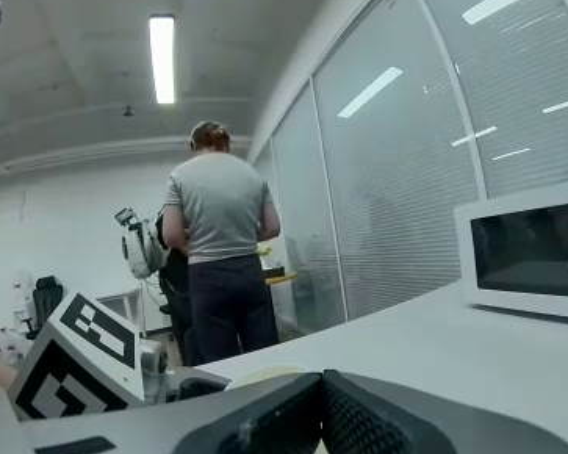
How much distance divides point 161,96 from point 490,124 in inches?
112.09

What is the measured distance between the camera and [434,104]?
843 millimetres

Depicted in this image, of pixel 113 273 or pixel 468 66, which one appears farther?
pixel 113 273

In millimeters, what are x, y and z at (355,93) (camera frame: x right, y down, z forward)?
(411, -828, 1319)

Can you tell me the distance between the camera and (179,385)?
176 mm

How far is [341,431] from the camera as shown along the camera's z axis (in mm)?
64

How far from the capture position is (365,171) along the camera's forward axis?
4.291 ft

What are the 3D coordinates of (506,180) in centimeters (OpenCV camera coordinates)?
(74.2, -18.4, 59.6)

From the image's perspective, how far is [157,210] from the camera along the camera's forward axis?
3309 millimetres

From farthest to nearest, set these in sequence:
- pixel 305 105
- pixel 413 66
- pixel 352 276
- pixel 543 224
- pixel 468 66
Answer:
pixel 305 105
pixel 352 276
pixel 413 66
pixel 468 66
pixel 543 224

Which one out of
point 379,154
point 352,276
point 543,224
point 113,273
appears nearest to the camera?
point 543,224

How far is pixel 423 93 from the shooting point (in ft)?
2.91

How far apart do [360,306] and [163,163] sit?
3398mm

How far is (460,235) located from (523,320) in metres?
0.23

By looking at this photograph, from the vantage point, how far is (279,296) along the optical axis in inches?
115.27

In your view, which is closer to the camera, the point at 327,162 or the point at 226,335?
the point at 226,335

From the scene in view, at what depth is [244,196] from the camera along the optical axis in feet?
3.41

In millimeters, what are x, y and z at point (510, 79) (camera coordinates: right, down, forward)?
(735, -542, 526)

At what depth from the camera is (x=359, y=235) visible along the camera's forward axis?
4.621 feet

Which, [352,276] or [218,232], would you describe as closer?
[218,232]

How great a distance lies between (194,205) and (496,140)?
3.887 ft

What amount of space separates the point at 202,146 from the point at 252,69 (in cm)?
270.0

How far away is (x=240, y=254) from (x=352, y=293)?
0.88 m
